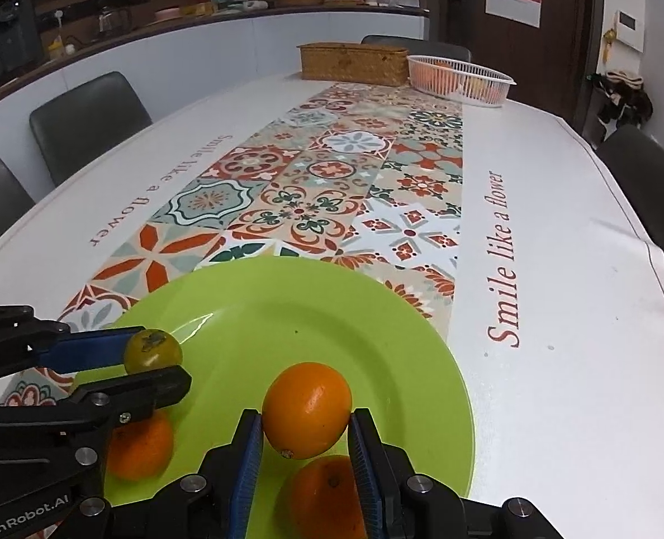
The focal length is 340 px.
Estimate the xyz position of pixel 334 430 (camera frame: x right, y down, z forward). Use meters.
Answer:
(0.001, 0.055, 0.108)

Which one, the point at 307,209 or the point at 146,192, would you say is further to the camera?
the point at 146,192

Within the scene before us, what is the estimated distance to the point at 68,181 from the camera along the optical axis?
44.1cm

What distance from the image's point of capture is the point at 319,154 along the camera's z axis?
409mm

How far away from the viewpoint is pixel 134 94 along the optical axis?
0.895 m

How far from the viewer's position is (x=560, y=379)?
0.180m

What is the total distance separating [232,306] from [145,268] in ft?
0.361

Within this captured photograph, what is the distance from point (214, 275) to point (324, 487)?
153 millimetres

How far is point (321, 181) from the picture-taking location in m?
0.352

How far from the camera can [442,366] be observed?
0.546 ft

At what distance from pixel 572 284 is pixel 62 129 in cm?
115.4

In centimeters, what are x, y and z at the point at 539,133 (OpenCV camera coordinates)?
(41.6, -29.0, 56.7)

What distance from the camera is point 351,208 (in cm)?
31.3

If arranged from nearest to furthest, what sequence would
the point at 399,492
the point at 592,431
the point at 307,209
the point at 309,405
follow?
the point at 399,492 < the point at 309,405 < the point at 592,431 < the point at 307,209

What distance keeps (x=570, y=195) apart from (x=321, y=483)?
17.98 inches

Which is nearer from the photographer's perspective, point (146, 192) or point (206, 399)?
point (206, 399)

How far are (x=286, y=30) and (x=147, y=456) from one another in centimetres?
196.7

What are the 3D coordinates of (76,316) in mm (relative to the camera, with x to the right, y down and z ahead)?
(-204, 30, 220)

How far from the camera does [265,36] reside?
61.14 inches

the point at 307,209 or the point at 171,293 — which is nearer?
the point at 171,293

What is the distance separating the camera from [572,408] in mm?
165

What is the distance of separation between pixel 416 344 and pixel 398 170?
25.1cm

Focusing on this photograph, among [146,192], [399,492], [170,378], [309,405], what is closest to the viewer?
[399,492]
